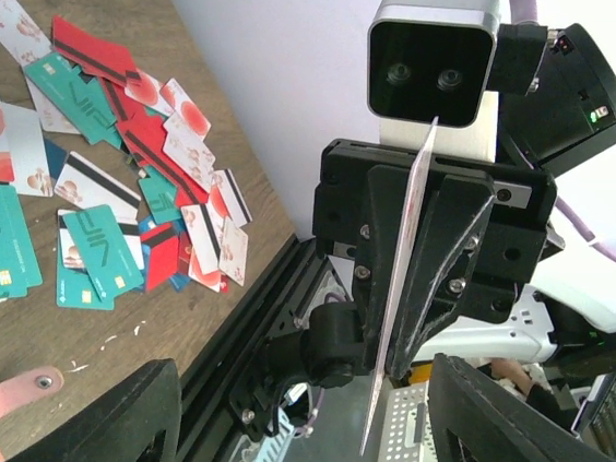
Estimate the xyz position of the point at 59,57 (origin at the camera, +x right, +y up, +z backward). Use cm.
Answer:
(-25.6, 17.9, -43.2)

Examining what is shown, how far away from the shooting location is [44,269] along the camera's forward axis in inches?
13.70

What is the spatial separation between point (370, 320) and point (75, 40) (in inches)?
19.14

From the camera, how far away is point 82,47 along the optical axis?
0.463 metres

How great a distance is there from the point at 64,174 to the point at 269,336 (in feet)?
1.019

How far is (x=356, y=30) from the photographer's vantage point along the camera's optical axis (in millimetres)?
664

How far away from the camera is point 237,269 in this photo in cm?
57.4

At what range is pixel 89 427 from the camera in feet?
0.203

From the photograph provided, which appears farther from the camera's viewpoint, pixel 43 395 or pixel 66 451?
pixel 43 395

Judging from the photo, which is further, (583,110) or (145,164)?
(145,164)

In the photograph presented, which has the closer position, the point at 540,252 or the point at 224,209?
the point at 540,252

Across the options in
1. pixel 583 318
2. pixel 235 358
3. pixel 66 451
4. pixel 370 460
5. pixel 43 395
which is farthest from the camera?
pixel 370 460

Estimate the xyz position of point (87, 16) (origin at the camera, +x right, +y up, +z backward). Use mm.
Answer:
(-258, 251, -490)

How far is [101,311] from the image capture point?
14.97 inches

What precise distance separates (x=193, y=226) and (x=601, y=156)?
60.0cm

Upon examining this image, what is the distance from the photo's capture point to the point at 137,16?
1.878 feet

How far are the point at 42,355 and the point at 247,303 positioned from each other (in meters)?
0.275

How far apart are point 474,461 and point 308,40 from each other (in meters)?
0.706

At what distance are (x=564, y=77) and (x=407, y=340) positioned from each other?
175mm

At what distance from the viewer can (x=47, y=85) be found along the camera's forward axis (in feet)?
1.340

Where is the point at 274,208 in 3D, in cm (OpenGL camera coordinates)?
(-5.7, 3.9, -72.6)

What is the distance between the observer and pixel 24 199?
0.353 meters

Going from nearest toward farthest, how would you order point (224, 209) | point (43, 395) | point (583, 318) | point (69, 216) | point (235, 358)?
point (43, 395) < point (69, 216) < point (583, 318) < point (235, 358) < point (224, 209)
